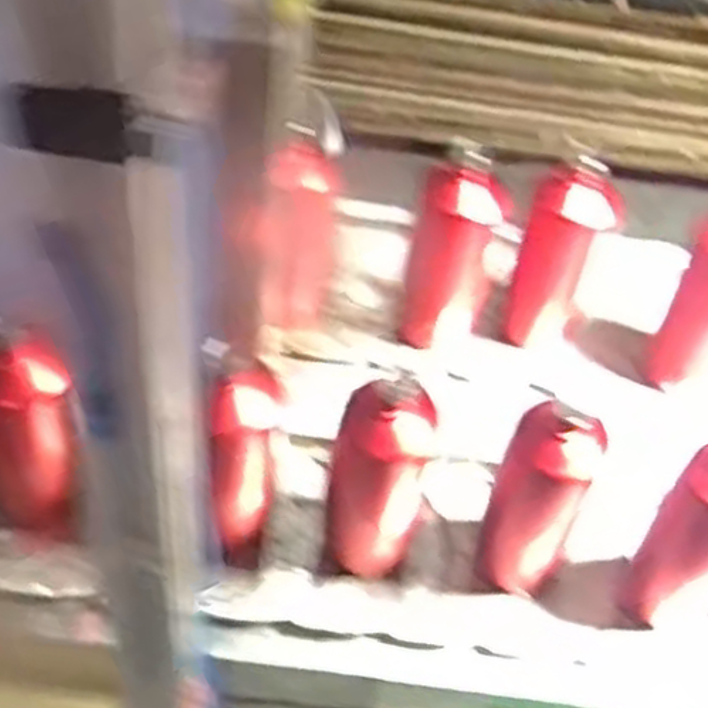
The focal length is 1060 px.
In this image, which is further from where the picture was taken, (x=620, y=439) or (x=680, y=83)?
(x=680, y=83)

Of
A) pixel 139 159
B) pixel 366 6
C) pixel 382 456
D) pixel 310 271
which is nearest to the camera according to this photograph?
pixel 139 159

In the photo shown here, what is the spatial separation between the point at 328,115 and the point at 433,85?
16.08 inches

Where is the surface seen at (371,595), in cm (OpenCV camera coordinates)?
(1.4, 19.3, 83.2)

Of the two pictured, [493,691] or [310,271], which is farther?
[310,271]

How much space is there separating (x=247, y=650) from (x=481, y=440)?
12.98 inches

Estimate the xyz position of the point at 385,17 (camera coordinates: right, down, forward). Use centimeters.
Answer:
(6.1, -63.3, 210.6)

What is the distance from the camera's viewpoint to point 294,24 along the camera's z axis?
64.8 cm

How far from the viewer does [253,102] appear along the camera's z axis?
70.4 centimetres

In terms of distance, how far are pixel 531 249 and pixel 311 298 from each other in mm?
212

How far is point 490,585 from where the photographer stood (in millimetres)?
862

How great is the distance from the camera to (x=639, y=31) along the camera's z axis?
213.8 centimetres

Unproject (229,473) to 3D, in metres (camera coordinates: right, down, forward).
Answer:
(-0.092, 0.088, 0.780)

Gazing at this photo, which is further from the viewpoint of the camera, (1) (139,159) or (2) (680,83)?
(2) (680,83)

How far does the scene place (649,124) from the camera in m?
2.278

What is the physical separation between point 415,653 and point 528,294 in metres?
0.379

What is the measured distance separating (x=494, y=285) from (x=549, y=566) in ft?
1.005

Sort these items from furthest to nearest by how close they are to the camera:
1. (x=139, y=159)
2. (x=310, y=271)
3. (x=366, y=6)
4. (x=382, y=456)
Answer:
(x=366, y=6) → (x=310, y=271) → (x=382, y=456) → (x=139, y=159)

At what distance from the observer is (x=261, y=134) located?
72.1 centimetres

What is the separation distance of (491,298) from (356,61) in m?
1.227

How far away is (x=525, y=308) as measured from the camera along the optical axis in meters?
1.033

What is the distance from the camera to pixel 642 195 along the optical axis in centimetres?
227.7

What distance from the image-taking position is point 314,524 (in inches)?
33.80
